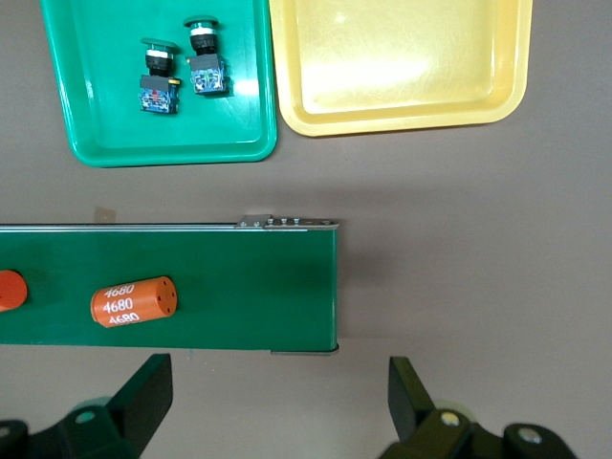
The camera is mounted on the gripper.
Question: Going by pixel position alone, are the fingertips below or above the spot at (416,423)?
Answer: Above.

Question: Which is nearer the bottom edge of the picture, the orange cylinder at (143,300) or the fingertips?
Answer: The fingertips.

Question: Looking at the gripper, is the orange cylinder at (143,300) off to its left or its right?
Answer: Left.

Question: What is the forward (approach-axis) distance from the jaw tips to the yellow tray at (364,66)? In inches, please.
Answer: ~11.1 in.

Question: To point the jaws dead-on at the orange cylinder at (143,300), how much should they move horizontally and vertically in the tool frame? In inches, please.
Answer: Left 6.5 in and down 1.7 in.

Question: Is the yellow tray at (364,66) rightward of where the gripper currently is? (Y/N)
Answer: Y.

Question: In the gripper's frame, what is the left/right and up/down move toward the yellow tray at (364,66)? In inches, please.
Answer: Right 3.0 in and up 8.5 in.

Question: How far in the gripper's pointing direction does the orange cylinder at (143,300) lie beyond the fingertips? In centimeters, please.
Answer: ~23.6 cm.

